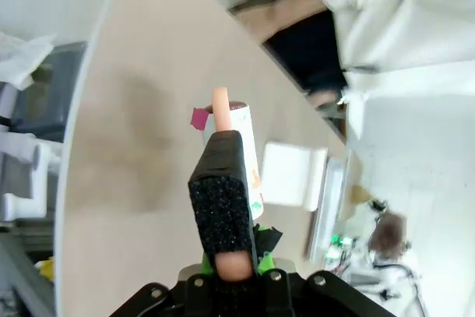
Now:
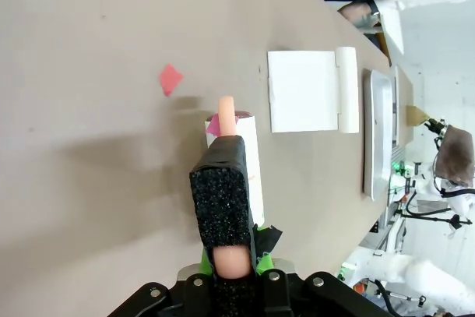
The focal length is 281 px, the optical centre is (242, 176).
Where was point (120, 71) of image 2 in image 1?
[190, 145]
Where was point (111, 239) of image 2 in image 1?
[161, 254]
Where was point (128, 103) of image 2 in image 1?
[190, 168]
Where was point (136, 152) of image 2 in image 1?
[186, 200]
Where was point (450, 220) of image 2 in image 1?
[379, 293]
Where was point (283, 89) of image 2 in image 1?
[270, 171]
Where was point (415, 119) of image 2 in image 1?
[360, 198]
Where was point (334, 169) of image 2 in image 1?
[288, 232]
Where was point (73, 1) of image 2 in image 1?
[175, 89]
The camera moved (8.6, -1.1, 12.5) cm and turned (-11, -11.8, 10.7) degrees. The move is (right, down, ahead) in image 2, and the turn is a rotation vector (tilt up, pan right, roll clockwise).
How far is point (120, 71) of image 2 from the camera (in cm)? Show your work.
Match in image 1: (190, 145)
Lens distortion: too large to triangulate
Estimated depth ≈ 18.8 cm
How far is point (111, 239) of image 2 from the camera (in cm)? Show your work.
Match in image 1: (161, 254)
Lens distortion: too large to triangulate
Estimated depth ≈ 19.7 cm
